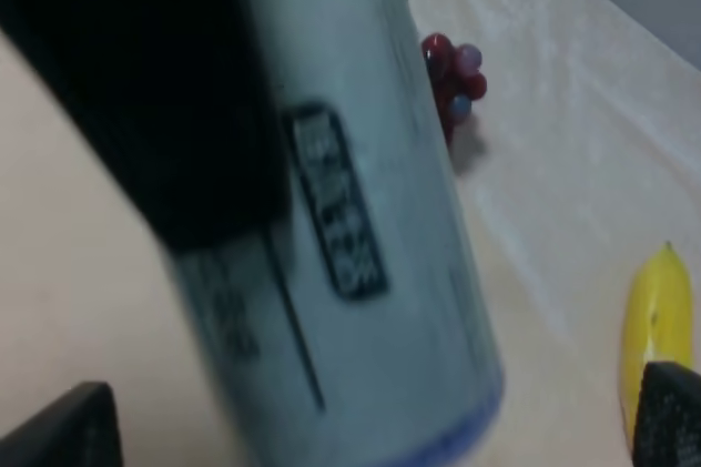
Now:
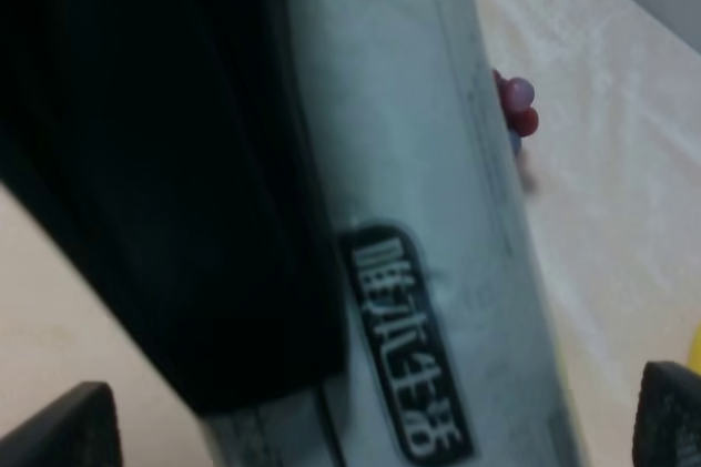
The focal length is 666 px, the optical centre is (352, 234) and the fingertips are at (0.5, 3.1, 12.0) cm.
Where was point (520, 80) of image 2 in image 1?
[469, 46]
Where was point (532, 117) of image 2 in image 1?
[481, 81]
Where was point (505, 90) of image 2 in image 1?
[454, 55]
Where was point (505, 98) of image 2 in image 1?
[454, 62]
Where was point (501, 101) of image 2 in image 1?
[451, 66]
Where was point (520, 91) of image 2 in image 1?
[468, 56]
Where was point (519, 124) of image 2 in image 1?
[469, 89]
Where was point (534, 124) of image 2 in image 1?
[482, 88]
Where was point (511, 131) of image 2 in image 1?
[461, 95]
